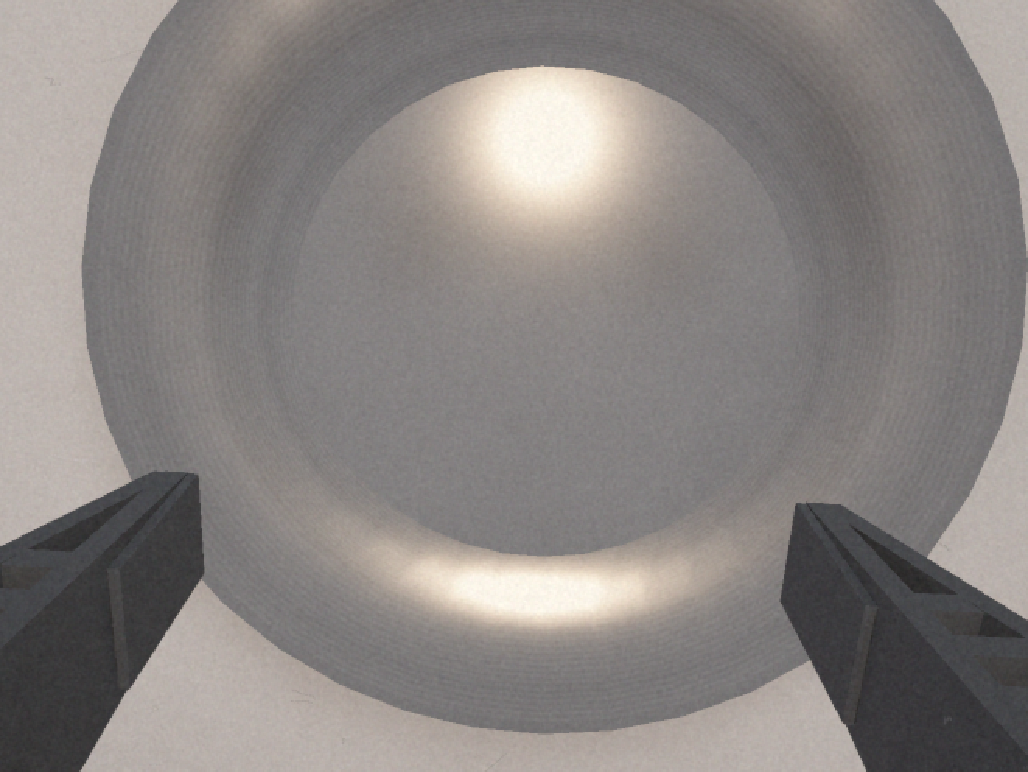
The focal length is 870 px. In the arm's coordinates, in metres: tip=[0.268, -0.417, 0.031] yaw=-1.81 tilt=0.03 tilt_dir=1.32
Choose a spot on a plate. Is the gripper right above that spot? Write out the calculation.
Plate: at (551, 298)
Spot straight below the gripper: (515, 352)
Offset right in the picture: about 0.008 m
Offset up in the picture: about 0.013 m
Picture right, in the arm's axes = (cos(yaw), sin(yaw)) = (cos(-1.81), sin(-1.81)) = (-0.237, -0.972)
Picture up, in the arm's axes = (-sin(yaw), cos(yaw)) = (0.972, -0.237)
Move = offset right * picture right + offset up * picture up = 0.008 * (-0.237, -0.972) + 0.013 * (0.972, -0.237) = (0.011, -0.011) m
Goal = tip + move = (0.268, -0.417) + (0.011, -0.011) = (0.279, -0.428) m
Length of the move = sqrt(0.011^2 + (-0.011)^2) = 0.016 m
Lined up (within 0.02 m)? 0.016 < 0.02, so yes
